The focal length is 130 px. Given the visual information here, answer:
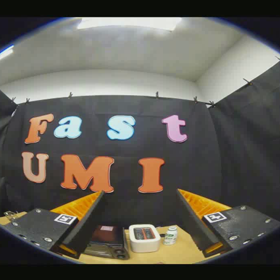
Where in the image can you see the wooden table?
(179, 251)

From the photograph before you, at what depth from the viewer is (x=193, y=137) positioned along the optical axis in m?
0.955

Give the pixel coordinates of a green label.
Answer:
(170, 235)

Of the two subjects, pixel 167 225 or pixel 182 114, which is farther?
pixel 182 114

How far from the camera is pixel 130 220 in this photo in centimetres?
67.9

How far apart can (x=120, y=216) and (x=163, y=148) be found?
0.589 m

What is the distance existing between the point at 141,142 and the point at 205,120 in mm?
602

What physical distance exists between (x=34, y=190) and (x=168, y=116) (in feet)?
3.953

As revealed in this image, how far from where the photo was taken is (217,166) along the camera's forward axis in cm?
88.3

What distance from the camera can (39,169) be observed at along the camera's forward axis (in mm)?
714

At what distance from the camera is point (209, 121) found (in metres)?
1.017

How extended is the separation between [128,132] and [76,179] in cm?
49.9

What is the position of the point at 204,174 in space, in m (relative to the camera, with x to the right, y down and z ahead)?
(0.468, 0.282, 0.849)

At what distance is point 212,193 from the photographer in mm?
800

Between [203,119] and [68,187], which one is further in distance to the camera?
[203,119]

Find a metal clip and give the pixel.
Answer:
[10, 215]

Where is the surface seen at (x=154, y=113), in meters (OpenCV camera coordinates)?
(0.106, -0.235, 0.986)

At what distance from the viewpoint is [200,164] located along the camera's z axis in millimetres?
875

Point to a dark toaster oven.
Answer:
(106, 242)

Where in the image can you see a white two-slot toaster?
[144,238]

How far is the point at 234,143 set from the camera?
837 mm
